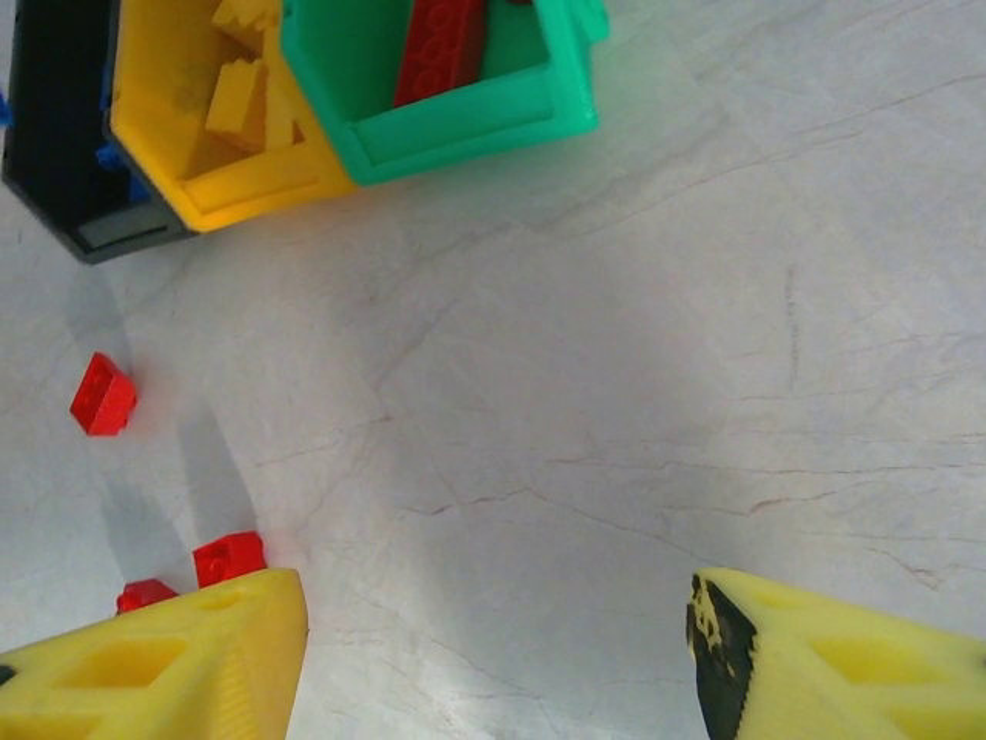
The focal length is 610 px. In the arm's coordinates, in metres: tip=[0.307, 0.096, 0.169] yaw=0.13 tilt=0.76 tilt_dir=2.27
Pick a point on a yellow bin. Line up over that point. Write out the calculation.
Yellow bin: at (210, 111)
Where the gripper would land: (684, 520)
Gap right in the image ≈ -0.240 m
Gap up in the image ≈ 0.223 m
Image right, in the arm's axes = (cos(yaw), sin(yaw)) = (cos(0.13), sin(0.13)) = (0.992, 0.130)
Image up, in the arm's axes = (-sin(yaw), cos(yaw)) = (-0.130, 0.992)
Move = gap right * image right + gap up * image up = -0.240 * (0.992, 0.130) + 0.223 * (-0.130, 0.992) = (-0.267, 0.190) m
New position = tip + move = (0.307, 0.096) + (-0.267, 0.190) = (0.040, 0.286) m
Length of the move = sqrt((-0.267)^2 + 0.190^2) = 0.328 m
Lined up before moving (within 0.02 m)? 0.328 >= 0.02, so no
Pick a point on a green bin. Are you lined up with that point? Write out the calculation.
Green bin: at (341, 45)
Where the gripper would land: (684, 520)
Gap right in the image ≈ -0.127 m
Gap up in the image ≈ 0.210 m
Image right, in the arm's axes = (cos(yaw), sin(yaw)) = (cos(0.13), sin(0.13)) = (0.992, 0.130)
Image up, in the arm's axes = (-sin(yaw), cos(yaw)) = (-0.130, 0.992)
Move = gap right * image right + gap up * image up = -0.127 * (0.992, 0.130) + 0.210 * (-0.130, 0.992) = (-0.153, 0.192) m
New position = tip + move = (0.307, 0.096) + (-0.153, 0.192) = (0.154, 0.288) m
Length of the move = sqrt((-0.153)^2 + 0.192^2) = 0.246 m
Lined up (within 0.02 m)? 0.246 >= 0.02, so no
